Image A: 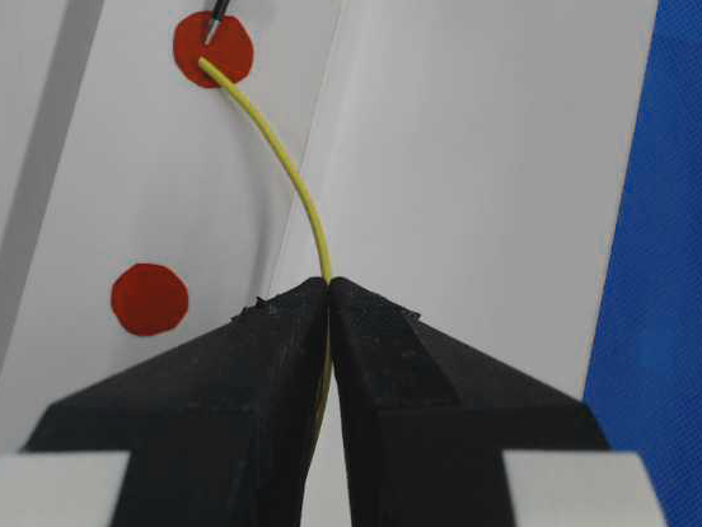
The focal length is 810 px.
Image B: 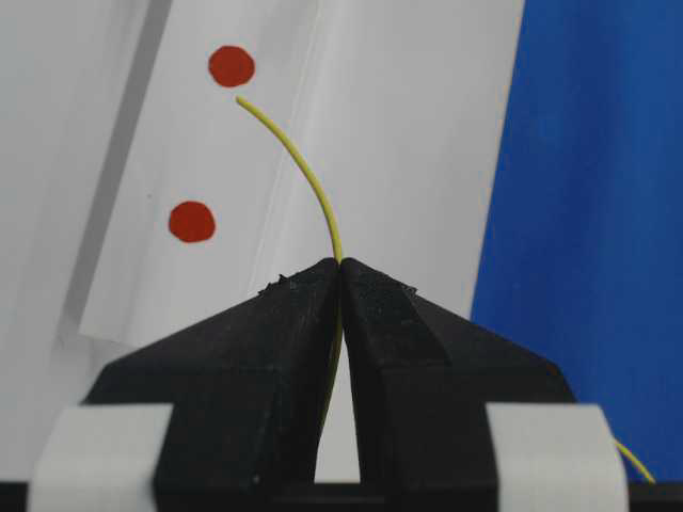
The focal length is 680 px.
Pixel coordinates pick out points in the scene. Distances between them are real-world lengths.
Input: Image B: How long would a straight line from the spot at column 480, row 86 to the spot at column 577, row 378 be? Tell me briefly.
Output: approx 5.0 inches
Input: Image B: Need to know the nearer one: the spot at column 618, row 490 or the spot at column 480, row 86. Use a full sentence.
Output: The spot at column 618, row 490 is closer to the camera.
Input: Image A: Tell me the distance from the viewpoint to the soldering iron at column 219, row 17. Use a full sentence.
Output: The camera is 7.0 inches from the soldering iron at column 219, row 17.
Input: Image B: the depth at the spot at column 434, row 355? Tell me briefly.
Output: It's roughly 2.8 inches from the lens.
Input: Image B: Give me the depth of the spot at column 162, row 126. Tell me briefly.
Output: 9.7 inches or so.
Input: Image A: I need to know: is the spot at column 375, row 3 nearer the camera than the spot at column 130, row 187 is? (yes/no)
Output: No
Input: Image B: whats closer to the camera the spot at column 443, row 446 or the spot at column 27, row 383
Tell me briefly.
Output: The spot at column 443, row 446 is nearer the lens.
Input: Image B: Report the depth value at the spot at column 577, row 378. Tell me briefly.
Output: Its depth is about 11.0 inches.
